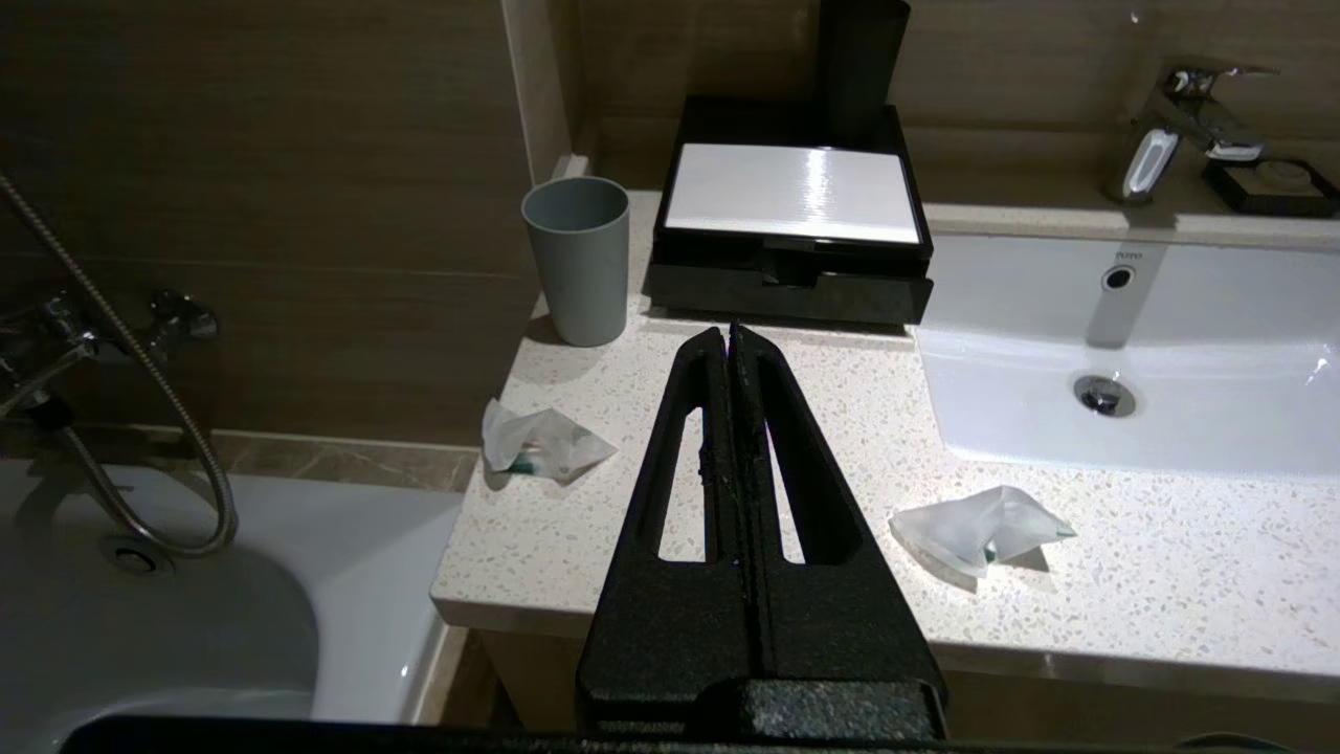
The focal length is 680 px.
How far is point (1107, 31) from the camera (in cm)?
62.0
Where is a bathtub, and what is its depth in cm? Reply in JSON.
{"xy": [157, 629], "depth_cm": 86.8}
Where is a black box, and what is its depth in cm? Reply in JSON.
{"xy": [787, 203], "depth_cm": 55.4}
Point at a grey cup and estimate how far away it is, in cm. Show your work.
Position in the image: (577, 258)
Edge pixels: (575, 176), (575, 346)
Size in the image = 346 − 176 = 170 px
Real size ≈ 12.7 cm
Depth = focal length × real size ÷ size in the image = 680 × 12.7 ÷ 170 = 50.8 cm
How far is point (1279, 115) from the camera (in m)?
0.66
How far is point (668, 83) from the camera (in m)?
0.71
